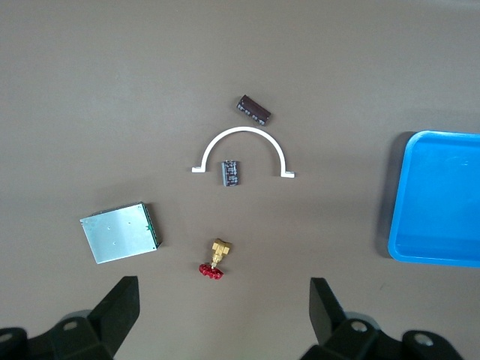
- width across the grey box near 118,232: 13.3 centimetres
